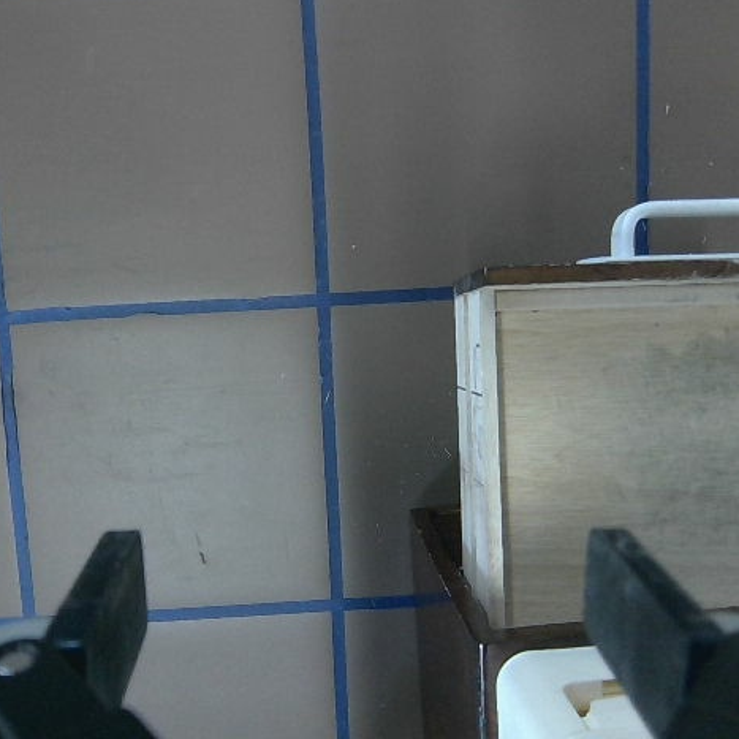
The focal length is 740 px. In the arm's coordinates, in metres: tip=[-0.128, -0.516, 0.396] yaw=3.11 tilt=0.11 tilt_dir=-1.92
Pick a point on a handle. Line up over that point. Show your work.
Handle: at (698, 208)
Going straight down, the gripper lands at: (320, 356)
Offset right in the picture ≈ 0.201 m
Offset up in the picture ≈ 0.092 m
Picture right, in the arm's axes = (cos(yaw), sin(yaw)) = (cos(3.11), sin(3.11)) = (-1.000, 0.032)
Picture up, in the arm's axes = (-sin(yaw), cos(yaw)) = (-0.032, -1.000)
Move = offset right × picture right + offset up × picture up = 0.201 × (-1.000, 0.032) + 0.092 × (-0.032, -1.000) = (-0.204, -0.086) m
New position = tip + move = (-0.128, -0.516) + (-0.204, -0.086) = (-0.332, -0.602) m
Distance to move = √((-0.204)² + (-0.086)²) = 0.221 m
Lined up to begin with (within 0.02 m)? 0.221 ≥ 0.02, so no
